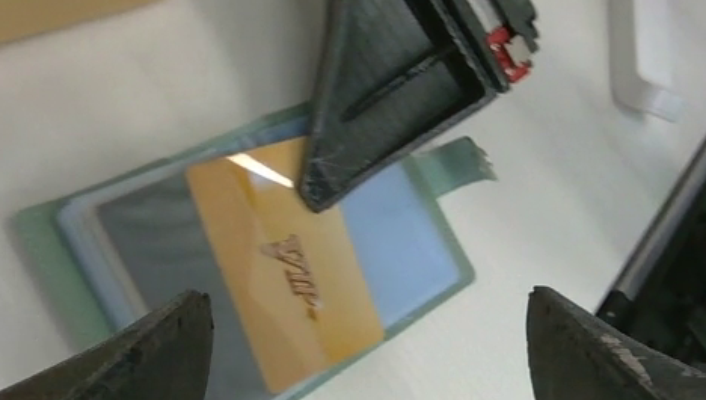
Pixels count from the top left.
Q1. Judge whether pixel [61, 135] lies more than 11 cm away from the camera. Return JSON.
A1. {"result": true}

Q2. Judge whether pixel [418, 27] lies more than 52 cm away from the camera. Return JSON.
A2. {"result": false}

Q3. Judge whether pixel [147, 361] lies more than 6 cm away from the camera. Return JSON.
A3. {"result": true}

